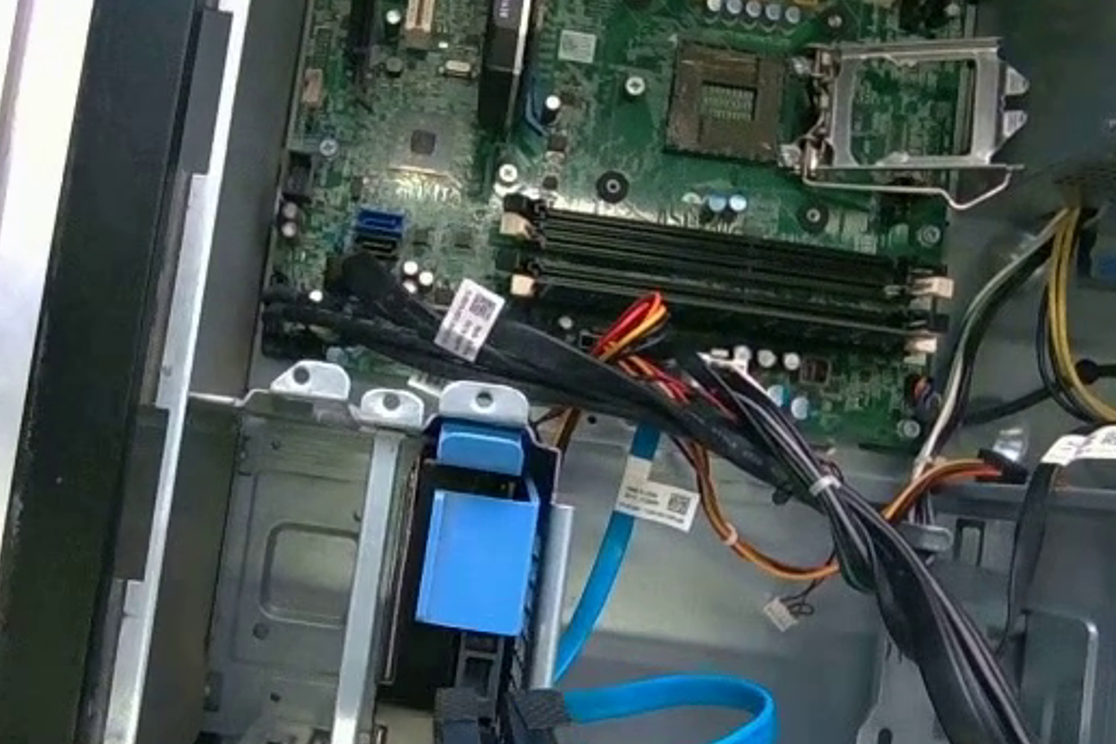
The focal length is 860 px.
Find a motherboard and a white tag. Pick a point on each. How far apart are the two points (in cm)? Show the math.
Motherboard: pixel (595, 87), depth ≈ 31.8 cm
White tag: pixel (474, 312), depth ≈ 23.5 cm
Difference across the image ≈ 10.4 cm
Depth difference = 31.8 − 23.5 = 8.3 cm
Straight-line distance = √(difference across the image² + depth difference²) = √(10.4² + 8.3²) = 13.3 cm
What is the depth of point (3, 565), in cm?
15.1
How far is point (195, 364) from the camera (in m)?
0.166
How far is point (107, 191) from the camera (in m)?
0.153
